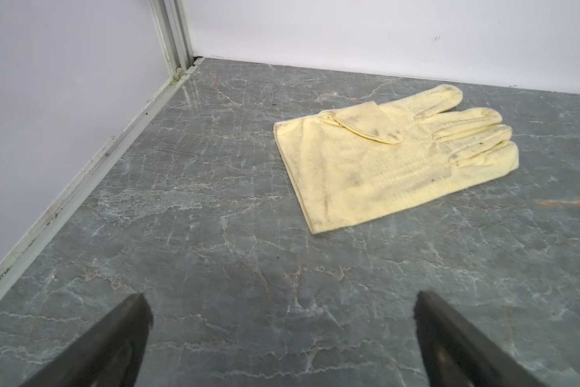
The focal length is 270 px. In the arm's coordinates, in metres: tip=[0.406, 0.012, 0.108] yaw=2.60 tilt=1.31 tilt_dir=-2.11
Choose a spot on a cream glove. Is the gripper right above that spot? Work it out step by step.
Cream glove: pixel (393, 157)
Spot straight below the gripper: (276, 375)
Error right in the picture ≈ 0.120 m
Error up in the picture ≈ 0.163 m
Picture right, in the arm's axes = (cos(yaw), sin(yaw)) = (cos(2.60), sin(2.60)) = (-0.857, 0.516)
Picture up, in the arm's axes = (-sin(yaw), cos(yaw)) = (-0.516, -0.857)
Move = error right × picture right + error up × picture up = 0.120 × (-0.857, 0.516) + 0.163 × (-0.516, -0.857) = (-0.187, -0.078) m
Target = tip + move = (0.406, 0.012) + (-0.187, -0.078) = (0.219, -0.066) m
Length of the move = √((-0.187)² + (-0.078)²) = 0.203 m
Lined up (within 0.02 m)? 0.203 ≥ 0.02, so no
